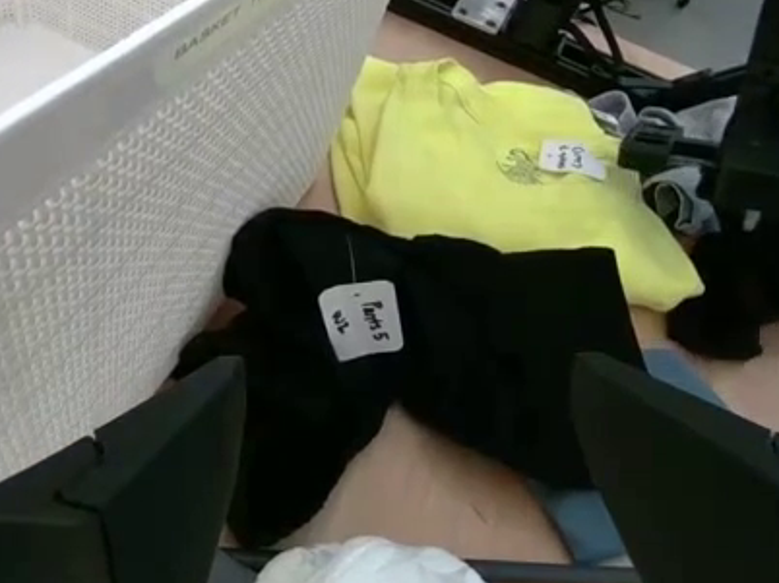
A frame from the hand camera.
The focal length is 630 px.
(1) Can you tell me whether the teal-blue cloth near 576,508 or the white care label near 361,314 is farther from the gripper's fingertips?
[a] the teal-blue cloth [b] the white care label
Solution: [a]
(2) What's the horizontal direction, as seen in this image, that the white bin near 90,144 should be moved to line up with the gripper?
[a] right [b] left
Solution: [a]
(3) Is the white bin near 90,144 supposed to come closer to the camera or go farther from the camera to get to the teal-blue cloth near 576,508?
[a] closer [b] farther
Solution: [b]
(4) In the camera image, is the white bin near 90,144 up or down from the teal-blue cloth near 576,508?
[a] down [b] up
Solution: [b]
